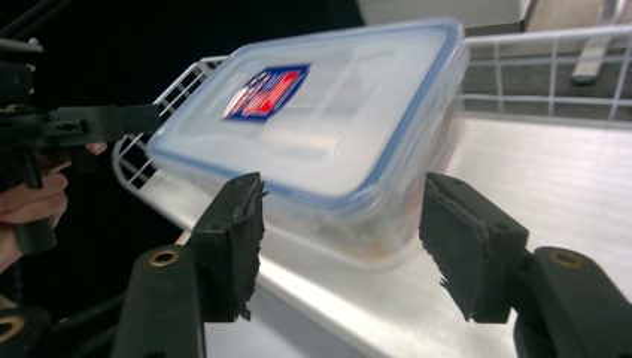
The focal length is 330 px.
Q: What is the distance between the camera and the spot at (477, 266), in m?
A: 0.078 meters.
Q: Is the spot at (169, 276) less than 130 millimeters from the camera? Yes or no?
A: Yes.
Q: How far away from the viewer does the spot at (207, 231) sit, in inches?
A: 2.8 inches.
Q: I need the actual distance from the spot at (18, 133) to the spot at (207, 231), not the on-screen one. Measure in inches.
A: 8.2 inches.
